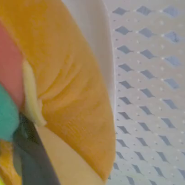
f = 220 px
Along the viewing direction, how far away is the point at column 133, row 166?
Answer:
18.6cm
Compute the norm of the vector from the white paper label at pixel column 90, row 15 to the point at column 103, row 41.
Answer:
2.0cm
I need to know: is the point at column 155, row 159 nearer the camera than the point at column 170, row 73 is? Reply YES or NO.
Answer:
NO
